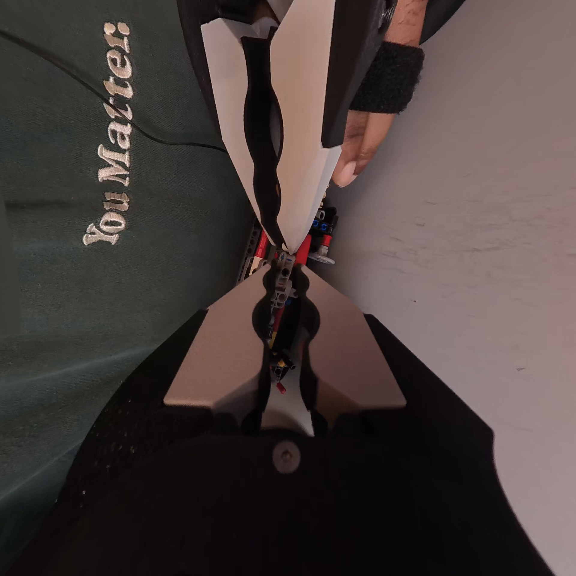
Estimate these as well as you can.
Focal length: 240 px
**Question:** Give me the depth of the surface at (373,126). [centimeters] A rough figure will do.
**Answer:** 12 cm

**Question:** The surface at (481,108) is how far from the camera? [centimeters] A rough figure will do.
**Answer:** 15 cm

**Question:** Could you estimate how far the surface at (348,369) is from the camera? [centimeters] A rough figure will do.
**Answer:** 7 cm

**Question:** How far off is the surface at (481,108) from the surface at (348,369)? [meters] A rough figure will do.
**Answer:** 0.19 m

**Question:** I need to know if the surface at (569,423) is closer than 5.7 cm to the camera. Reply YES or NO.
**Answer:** NO

